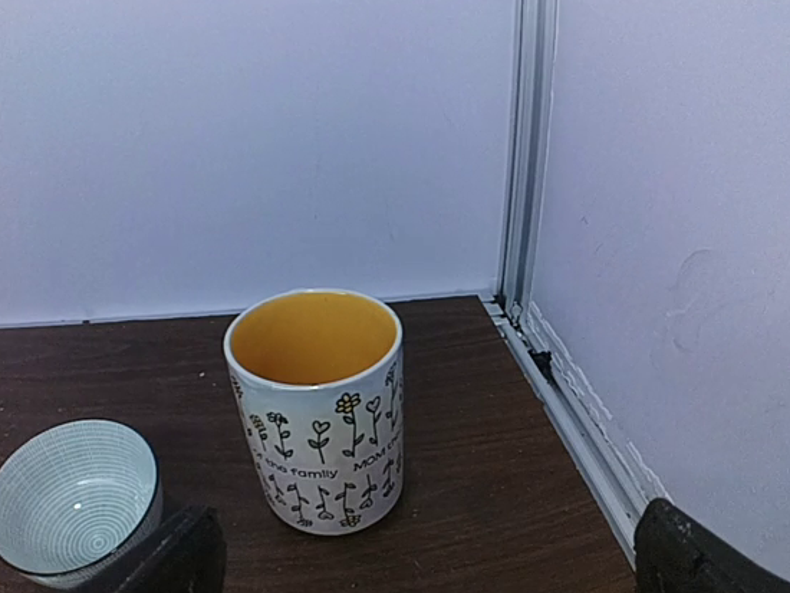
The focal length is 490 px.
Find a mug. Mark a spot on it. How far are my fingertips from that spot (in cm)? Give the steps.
Where the fingertips would meet: at (427, 537), depth ~ 9.2 cm
Mug: at (315, 355), depth ~ 27.6 cm
Forward = object depth - fingertip depth = 27.6 - 9.2 = 18.4 cm
Right of the fingertips ~ -6.2 cm
Down from the fingertips ~ -0.9 cm
Straight-line distance = sqrt(forward**2 + right**2 + down**2) = sqrt(18.4**2 + (-6.2)**2 + (-0.9)**2) = 19.4 cm
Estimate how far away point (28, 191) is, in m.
0.394
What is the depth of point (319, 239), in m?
0.483
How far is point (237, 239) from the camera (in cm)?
46.6
